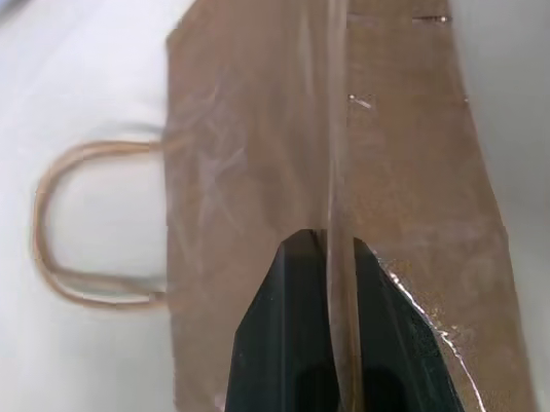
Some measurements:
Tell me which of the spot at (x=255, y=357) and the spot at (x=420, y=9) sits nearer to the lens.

the spot at (x=255, y=357)

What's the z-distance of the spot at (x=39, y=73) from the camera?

27.5 cm

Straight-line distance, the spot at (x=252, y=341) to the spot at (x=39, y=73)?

28.5 cm

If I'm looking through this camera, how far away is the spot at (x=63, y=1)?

28.4 cm

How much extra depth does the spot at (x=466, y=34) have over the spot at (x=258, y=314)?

8.2 cm

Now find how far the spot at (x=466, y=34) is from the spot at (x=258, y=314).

13.9 cm

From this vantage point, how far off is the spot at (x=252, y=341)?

6.4 cm

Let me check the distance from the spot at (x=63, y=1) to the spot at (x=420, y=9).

25.2 cm

